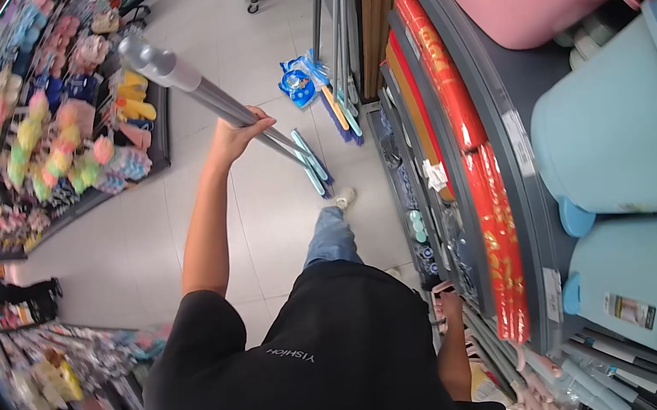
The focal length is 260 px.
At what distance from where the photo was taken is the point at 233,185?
5.419ft

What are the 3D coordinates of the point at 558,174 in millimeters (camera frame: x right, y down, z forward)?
(330, -40, 272)

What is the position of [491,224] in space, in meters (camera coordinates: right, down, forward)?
(0.334, 0.044, 0.470)

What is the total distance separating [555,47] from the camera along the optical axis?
30.4cm

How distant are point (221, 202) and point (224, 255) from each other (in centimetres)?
9.4

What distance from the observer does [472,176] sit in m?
0.496

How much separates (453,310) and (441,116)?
1.700ft

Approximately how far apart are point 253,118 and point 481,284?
0.606m

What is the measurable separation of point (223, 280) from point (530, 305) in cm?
54.8

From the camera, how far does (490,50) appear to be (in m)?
0.334

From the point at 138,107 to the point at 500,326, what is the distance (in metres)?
2.369

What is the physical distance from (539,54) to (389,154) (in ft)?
3.164

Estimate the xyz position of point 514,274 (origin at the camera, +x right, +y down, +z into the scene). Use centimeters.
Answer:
(37.3, 14.8, 42.7)

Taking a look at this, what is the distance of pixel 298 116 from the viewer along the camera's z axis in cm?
159.8

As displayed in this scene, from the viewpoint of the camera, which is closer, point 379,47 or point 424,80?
point 424,80

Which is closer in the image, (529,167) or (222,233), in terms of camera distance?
(529,167)

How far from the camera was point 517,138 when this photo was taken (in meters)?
0.310

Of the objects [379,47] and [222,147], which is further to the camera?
[379,47]

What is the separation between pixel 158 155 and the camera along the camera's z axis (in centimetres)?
158.9

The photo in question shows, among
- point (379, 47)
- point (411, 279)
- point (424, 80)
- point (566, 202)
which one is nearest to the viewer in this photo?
point (566, 202)

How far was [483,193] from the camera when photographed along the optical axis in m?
0.475

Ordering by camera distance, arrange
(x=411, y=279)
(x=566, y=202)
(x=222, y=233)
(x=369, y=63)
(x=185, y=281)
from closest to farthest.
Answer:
1. (x=566, y=202)
2. (x=185, y=281)
3. (x=222, y=233)
4. (x=369, y=63)
5. (x=411, y=279)

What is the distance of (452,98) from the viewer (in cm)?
45.1
